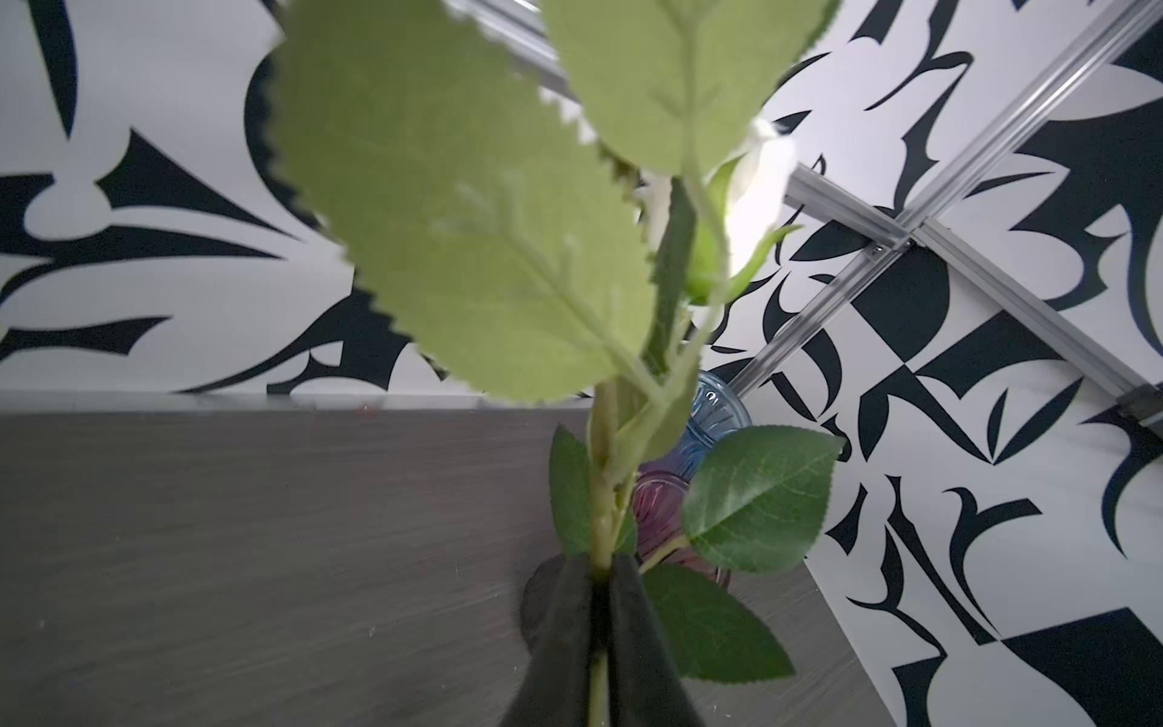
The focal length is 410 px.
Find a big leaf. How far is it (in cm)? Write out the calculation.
Location: (761, 486)
Opposite edges: (693, 479), (824, 513)
Span in pixels = √((824 − 693)² + (513 − 479)²) = 135 px
Real span ≈ 4.7 cm
Distance = focal length × real span / span in pixels = 410 × 4.7 / 135 = 14.3 cm
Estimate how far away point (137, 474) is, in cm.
34.4
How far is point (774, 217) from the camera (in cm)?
12.5
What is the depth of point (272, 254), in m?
0.36
